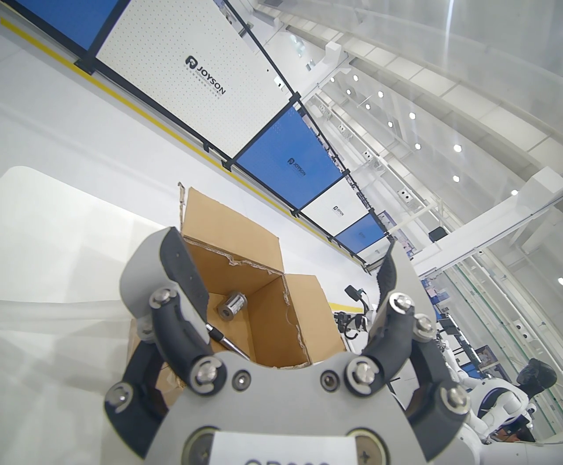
[request] Checking: how far is the spot at (195, 98) from my camera right now?
[reply] 1.92 m.
[request] From where this photo was taken, how far away is the spot at (257, 306)?
[reply] 0.59 m.
[request] Please verify whether the lens is less than 3 m from the spot at (486, 61). Answer yes or no.
[reply] No.
[request] What's the range from the camera to the spot at (371, 261)?
[reply] 6.10 m.
